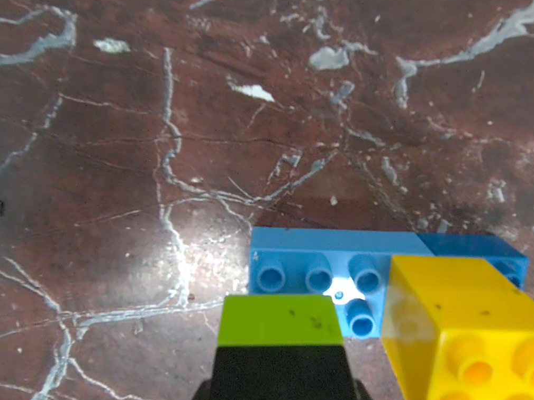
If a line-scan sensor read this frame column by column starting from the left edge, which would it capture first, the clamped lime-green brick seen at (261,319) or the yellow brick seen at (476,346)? The clamped lime-green brick.
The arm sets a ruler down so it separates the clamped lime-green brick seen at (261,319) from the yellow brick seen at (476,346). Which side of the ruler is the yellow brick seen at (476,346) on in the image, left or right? Right.
